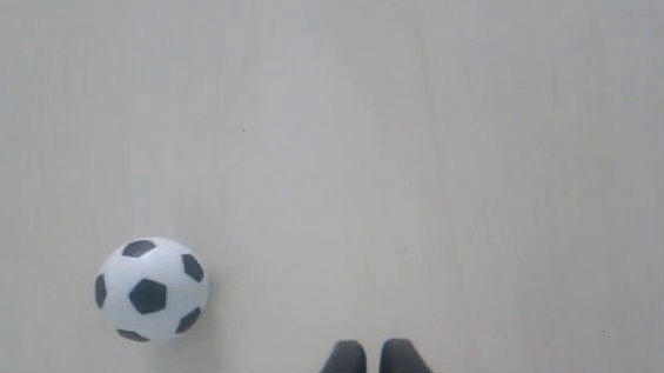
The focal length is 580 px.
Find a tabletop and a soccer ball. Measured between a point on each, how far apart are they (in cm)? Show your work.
Tabletop: at (564, 178), depth: about 17.2 cm
Soccer ball: at (151, 290), depth: about 18.0 cm
Difference across the image: about 13.0 cm
Depth difference = 18.0 - 17.2 = 0.8 cm
Distance = sqrt(difference across the image^2 + depth difference^2) = sqrt(13.0^2 + 0.8^2) = 13.0 cm
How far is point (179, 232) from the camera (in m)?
0.211
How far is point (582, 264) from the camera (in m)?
0.170
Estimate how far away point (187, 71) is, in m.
0.211
